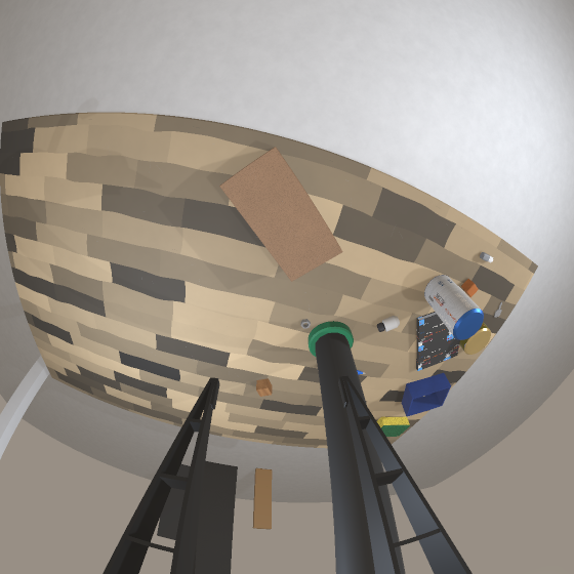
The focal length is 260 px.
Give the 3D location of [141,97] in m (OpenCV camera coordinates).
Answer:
(-0.568, -0.740, 0.696)

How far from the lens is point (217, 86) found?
71.0 cm

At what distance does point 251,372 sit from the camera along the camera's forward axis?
0.551 metres

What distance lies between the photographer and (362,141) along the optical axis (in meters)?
0.832

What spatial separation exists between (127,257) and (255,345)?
304mm

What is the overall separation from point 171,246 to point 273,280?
0.182m

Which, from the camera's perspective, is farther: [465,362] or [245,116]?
[245,116]

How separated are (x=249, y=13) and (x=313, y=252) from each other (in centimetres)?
99.3

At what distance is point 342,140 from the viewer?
2.730 ft

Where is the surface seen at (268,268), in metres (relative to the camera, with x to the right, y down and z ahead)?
(-0.031, -0.031, 0.420)

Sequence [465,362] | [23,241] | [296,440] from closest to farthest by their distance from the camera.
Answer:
[23,241] → [465,362] → [296,440]

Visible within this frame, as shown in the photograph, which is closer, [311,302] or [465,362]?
[311,302]

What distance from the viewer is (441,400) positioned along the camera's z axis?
0.599 metres

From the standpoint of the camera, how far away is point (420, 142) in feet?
2.689

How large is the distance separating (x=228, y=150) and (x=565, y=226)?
81.72 inches

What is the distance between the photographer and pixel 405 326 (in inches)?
19.48

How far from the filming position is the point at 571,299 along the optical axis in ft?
4.209
